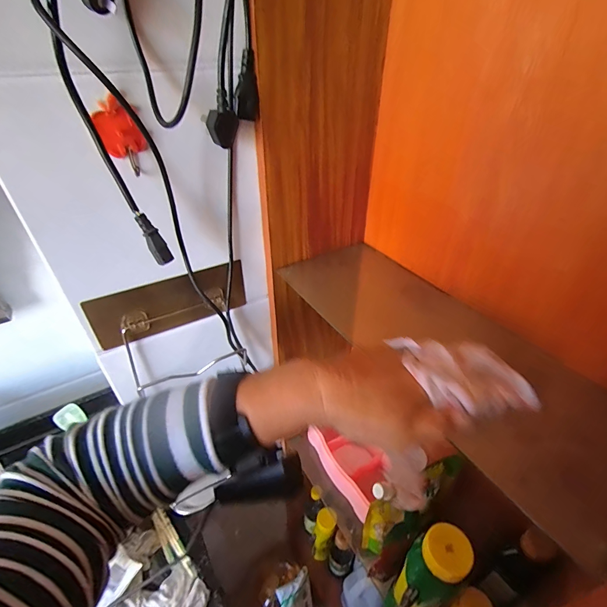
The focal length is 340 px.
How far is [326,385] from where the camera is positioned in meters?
0.255

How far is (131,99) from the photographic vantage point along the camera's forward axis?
31.1 cm

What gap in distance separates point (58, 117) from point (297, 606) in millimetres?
1077

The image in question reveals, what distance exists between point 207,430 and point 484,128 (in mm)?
371

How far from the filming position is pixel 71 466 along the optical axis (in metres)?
0.243

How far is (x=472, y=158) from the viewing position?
35.0 cm

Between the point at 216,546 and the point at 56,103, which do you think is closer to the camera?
the point at 56,103

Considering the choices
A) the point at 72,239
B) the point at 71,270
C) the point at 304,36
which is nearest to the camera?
the point at 304,36

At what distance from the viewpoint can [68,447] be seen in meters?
0.247

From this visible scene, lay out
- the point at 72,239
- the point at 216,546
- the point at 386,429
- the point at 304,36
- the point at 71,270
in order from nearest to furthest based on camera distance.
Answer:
the point at 386,429, the point at 304,36, the point at 72,239, the point at 71,270, the point at 216,546

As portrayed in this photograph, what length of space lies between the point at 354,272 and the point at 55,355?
0.609 m

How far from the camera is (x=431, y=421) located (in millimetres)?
251

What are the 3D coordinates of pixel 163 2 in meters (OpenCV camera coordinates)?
(-0.119, -0.257, 0.290)

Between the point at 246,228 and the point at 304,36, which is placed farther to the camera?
the point at 246,228

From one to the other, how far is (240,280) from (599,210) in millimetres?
393

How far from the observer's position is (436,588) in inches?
15.79

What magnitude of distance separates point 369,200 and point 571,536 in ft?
1.364

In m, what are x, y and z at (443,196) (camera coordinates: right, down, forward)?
(0.162, -0.124, 0.391)

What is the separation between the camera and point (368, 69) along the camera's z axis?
0.394 m

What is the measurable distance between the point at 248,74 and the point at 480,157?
24.9 cm

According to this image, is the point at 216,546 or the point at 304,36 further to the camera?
the point at 216,546

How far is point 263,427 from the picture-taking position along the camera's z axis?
24.9 centimetres

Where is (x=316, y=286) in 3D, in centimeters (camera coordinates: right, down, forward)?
(2.0, -2.5, 51.2)
